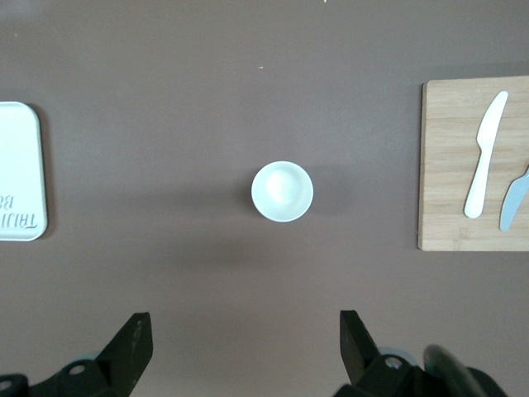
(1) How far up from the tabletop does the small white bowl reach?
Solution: It stands 67 millimetres high.
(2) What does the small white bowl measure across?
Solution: 78 millimetres or so.
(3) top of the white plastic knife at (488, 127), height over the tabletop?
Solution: Its top is 17 millimetres up.
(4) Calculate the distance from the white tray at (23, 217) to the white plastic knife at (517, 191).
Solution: It's about 747 millimetres.
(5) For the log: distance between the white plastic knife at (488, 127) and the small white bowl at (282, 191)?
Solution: It's about 292 millimetres.
